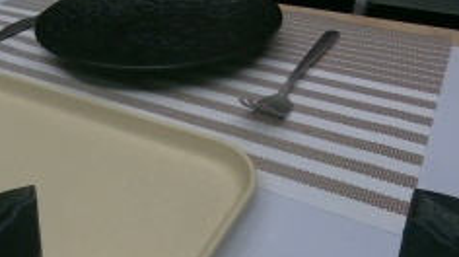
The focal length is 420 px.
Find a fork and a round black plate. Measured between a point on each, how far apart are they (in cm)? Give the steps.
Fork: pixel (273, 104), depth ~ 28.3 cm
Round black plate: pixel (176, 22), depth ~ 38.2 cm
Difference in the image plane ~ 11.4 cm
Depth difference = 38.2 - 28.3 = 9.9 cm
Distance = sqrt(difference in the image plane**2 + depth difference**2) = sqrt(11.4**2 + 9.9**2) = 15.1 cm
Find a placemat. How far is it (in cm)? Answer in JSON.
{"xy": [339, 154], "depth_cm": 24.4}
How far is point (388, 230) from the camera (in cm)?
19.9
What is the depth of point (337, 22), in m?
0.40
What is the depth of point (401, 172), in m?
0.23
